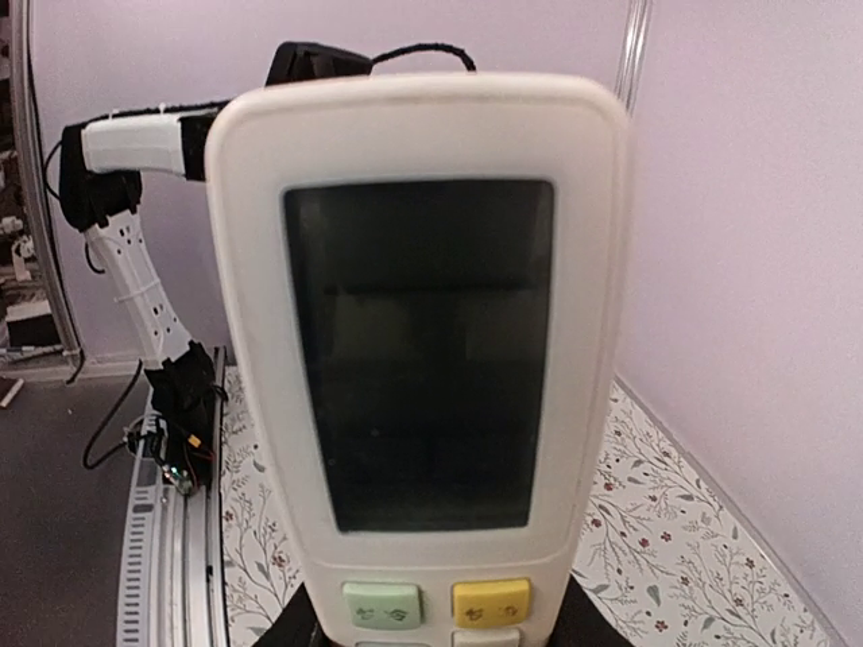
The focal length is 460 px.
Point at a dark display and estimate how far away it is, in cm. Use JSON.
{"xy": [424, 276], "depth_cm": 4.2}
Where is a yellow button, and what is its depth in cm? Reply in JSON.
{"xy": [483, 605], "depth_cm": 5.4}
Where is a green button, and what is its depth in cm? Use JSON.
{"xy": [384, 607], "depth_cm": 5.3}
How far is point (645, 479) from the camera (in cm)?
63.0
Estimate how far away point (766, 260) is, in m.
0.549
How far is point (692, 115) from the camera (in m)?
0.640
